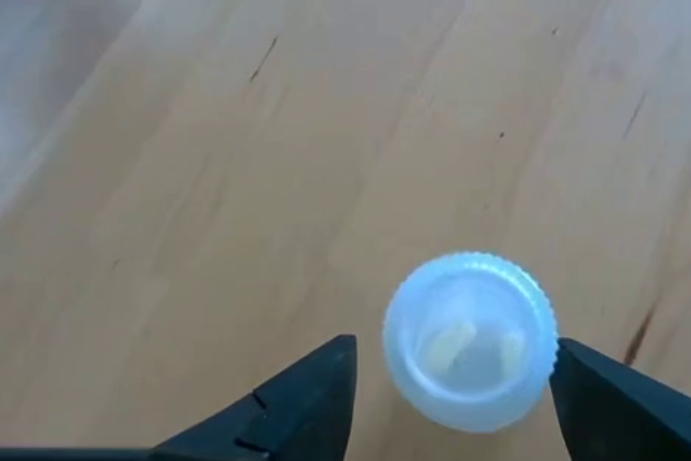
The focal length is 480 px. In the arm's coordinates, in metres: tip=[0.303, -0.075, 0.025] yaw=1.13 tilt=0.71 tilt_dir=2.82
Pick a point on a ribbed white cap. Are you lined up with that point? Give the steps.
Ribbed white cap: at (470, 342)
Where the gripper would land if lowered straight down: (449, 352)
Offset right in the image ≈ 0.005 m
Offset up in the image ≈ -0.001 m
Image right, in the arm's axes = (cos(yaw), sin(yaw)) = (cos(1.13), sin(1.13)) = (0.427, 0.904)
Image up, in the arm's axes = (-sin(yaw), cos(yaw)) = (-0.904, 0.427)
Move = offset right * image right + offset up * image up = 0.005 * (0.427, 0.904) + (-0.001) * (-0.904, 0.427) = (0.003, 0.004) m
Target = tip + move = (0.303, -0.075) + (0.003, 0.004) = (0.306, -0.071) m
Length of the move = sqrt(0.003^2 + 0.004^2) = 0.005 m
Lined up (within 0.02 m)? 0.005 < 0.02, so yes
